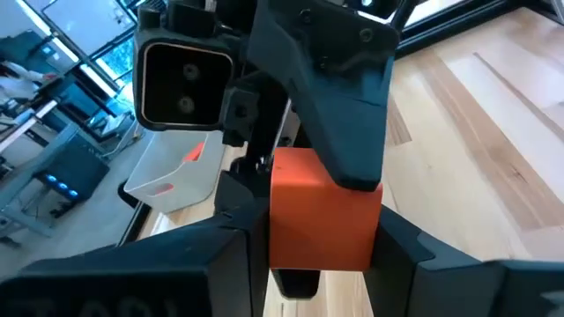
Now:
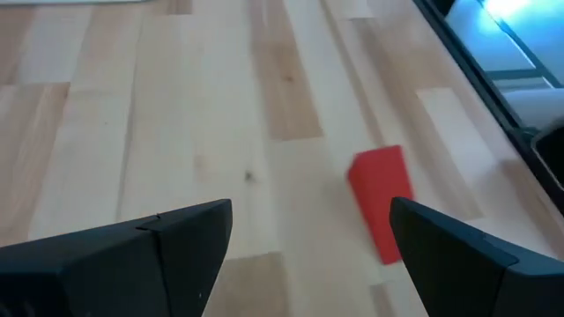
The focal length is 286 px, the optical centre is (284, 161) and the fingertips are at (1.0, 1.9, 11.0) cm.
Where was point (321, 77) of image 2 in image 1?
[549, 166]
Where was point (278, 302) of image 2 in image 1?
out of view
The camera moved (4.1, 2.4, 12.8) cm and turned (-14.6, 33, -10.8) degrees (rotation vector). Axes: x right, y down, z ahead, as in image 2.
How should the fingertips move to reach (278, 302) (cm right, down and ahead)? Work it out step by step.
Same point in image 1: out of view, so can't triangulate
Estimated depth ≈ 15.2 cm
Right of the camera = (x - centre x) × depth / focal length = (278 - 284) × 15.2 / 286 = -0.3 cm
Down from the camera = (y - centre y) × depth / focal length = (302 - 161) × 15.2 / 286 = 7.5 cm
Offset = (right, down, depth) - fingertips = (-0.3, 7.5, 15.2) - (1.0, 1.9, 11.0) = (-1.3, 5.6, 4.2) cm
Between the fingers? no
